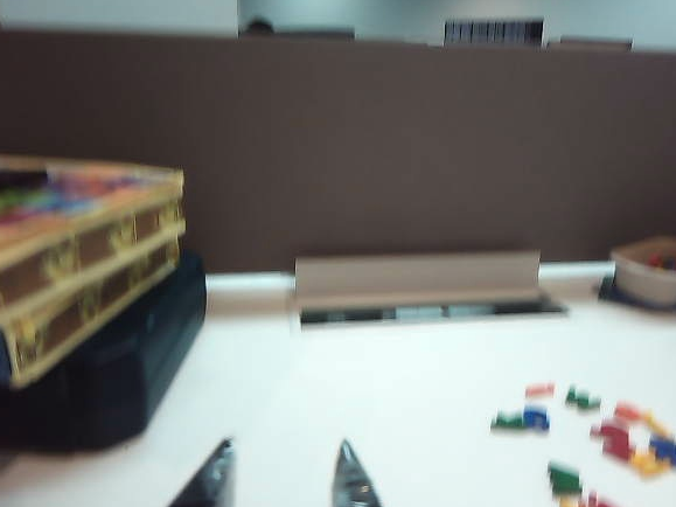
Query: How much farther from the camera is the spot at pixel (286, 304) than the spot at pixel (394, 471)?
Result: 30.2 centimetres.
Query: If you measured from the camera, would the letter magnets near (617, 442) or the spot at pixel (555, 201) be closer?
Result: The letter magnets near (617, 442).
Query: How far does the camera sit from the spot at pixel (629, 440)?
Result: 47.3 centimetres.
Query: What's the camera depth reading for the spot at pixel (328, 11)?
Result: 391.7 centimetres.
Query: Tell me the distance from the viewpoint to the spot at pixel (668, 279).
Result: 70.6 centimetres.
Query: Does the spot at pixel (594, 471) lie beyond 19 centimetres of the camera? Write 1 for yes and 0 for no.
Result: 1
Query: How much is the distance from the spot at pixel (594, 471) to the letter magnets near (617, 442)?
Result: 4.7 centimetres.
